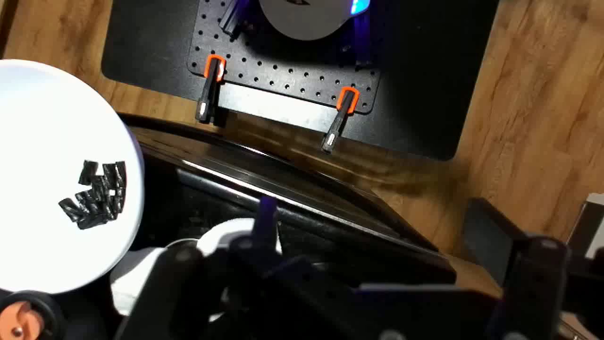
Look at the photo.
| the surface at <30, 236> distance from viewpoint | 46.1 centimetres. |
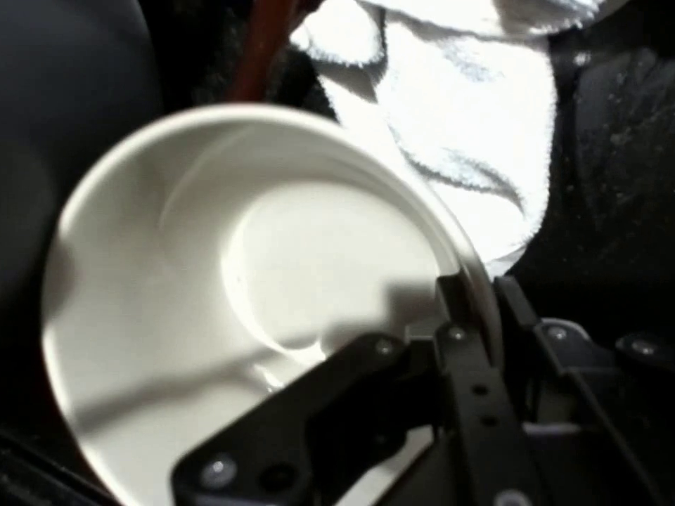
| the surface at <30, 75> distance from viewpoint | 14.9 centimetres. |
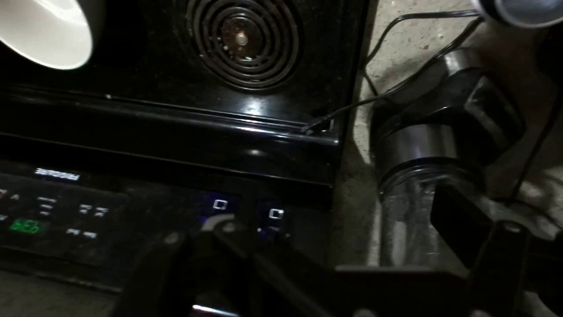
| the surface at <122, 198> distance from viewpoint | 42.9 centimetres. |
